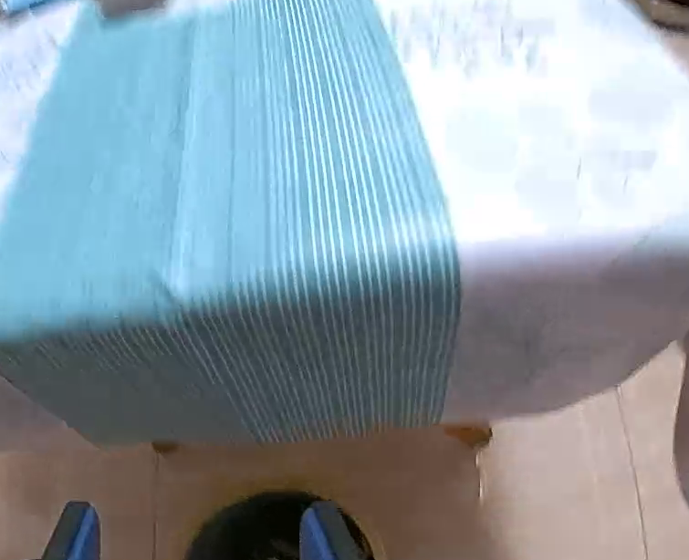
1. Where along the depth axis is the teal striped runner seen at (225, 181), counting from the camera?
10.2 inches
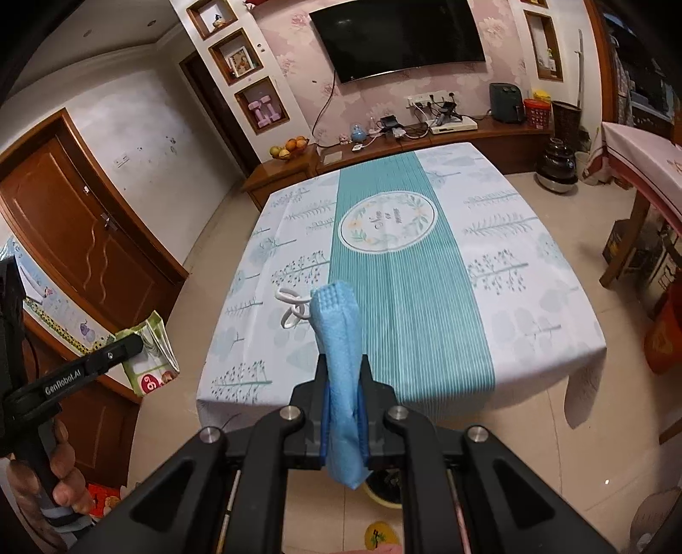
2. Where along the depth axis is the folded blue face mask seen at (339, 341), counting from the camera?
4.2 inches
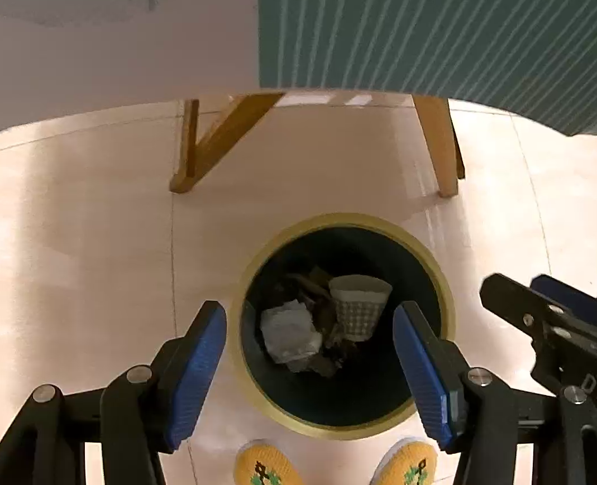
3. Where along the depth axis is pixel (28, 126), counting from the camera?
23.9 inches
